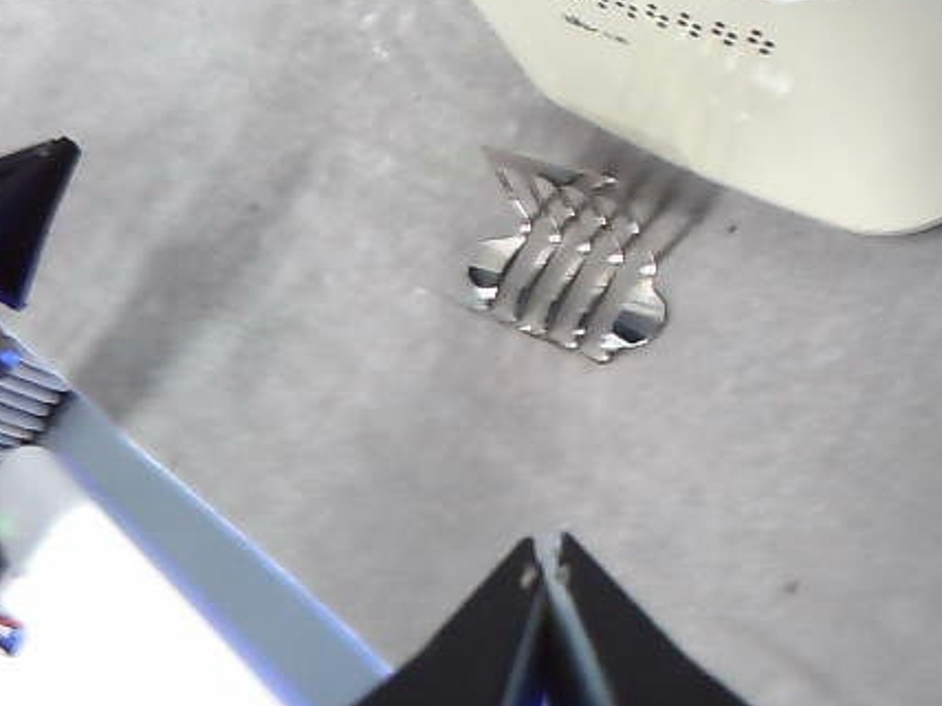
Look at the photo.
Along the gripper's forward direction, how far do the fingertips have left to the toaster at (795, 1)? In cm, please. 19.7 cm
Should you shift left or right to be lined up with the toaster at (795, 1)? right
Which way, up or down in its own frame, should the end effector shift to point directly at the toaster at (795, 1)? up
